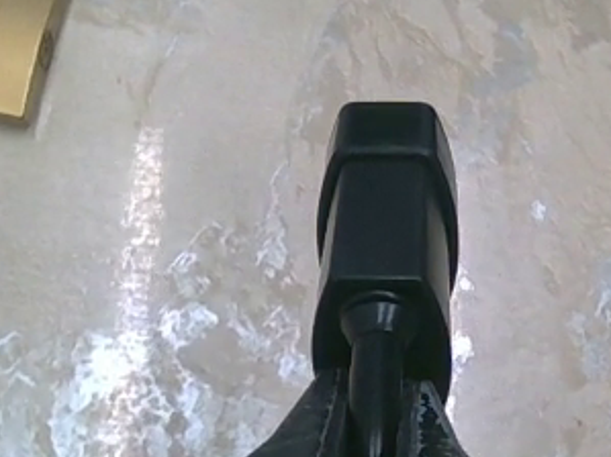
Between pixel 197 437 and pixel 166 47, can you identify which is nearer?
pixel 197 437

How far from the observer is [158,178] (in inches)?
12.49

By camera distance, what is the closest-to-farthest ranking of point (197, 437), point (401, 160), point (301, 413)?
1. point (301, 413)
2. point (401, 160)
3. point (197, 437)

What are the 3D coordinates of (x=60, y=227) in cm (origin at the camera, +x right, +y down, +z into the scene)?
(-8.9, 0.0, 30.7)

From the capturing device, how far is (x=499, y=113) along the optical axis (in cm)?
34.3

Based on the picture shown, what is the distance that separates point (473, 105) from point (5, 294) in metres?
0.20

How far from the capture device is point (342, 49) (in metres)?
0.34

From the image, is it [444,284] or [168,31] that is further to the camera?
[168,31]

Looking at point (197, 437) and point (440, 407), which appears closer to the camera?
point (440, 407)

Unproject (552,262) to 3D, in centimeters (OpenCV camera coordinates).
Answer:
(10.3, 1.4, 32.2)

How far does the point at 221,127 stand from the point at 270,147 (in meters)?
0.02

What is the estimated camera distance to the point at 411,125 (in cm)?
15.5

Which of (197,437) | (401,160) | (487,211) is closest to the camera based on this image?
(401,160)

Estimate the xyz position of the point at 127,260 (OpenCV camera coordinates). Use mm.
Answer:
(-64, 12, 305)

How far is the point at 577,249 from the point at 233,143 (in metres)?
0.15

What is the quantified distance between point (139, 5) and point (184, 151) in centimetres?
6.8

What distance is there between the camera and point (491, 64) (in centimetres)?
35.1

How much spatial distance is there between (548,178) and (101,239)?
7.21 inches

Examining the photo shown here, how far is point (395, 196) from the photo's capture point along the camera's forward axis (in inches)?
5.61

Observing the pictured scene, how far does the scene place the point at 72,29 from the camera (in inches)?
13.16

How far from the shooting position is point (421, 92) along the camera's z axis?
1.123 feet

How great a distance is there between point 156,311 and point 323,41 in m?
0.13

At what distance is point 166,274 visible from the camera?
305 millimetres
